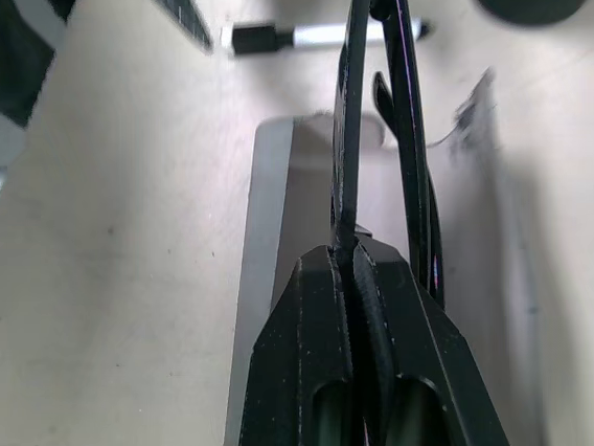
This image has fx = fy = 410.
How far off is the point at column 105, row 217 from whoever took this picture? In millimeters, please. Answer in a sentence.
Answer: The depth of the point at column 105, row 217 is 201 mm.
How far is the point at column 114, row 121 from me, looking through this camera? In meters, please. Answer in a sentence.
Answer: In camera coordinates, the point at column 114, row 121 has a depth of 0.222 m.
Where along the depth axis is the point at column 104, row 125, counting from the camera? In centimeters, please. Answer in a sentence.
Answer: In this image, the depth of the point at column 104, row 125 is roughly 22.2 cm.
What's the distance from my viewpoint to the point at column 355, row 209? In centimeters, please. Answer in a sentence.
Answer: Measured from the camera, the point at column 355, row 209 is 9.0 cm away.
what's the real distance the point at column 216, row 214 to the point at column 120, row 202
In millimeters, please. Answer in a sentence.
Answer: In the real scene, the point at column 216, row 214 and the point at column 120, row 202 are separated by 50 mm, point to point.
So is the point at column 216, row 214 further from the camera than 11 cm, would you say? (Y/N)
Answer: Y
